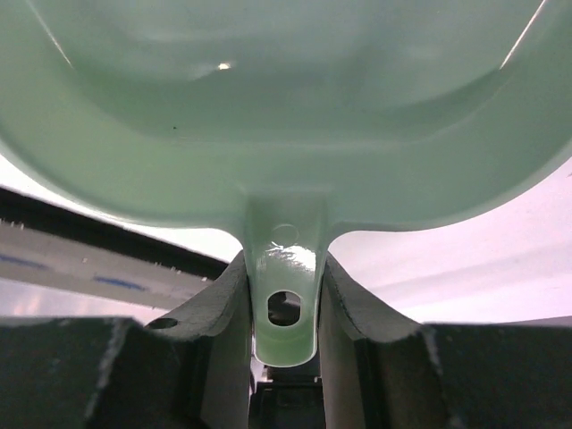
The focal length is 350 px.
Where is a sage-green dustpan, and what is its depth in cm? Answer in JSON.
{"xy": [289, 125], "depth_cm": 11.7}
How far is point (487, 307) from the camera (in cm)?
38.2
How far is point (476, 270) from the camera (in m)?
0.276
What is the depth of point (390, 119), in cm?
11.5
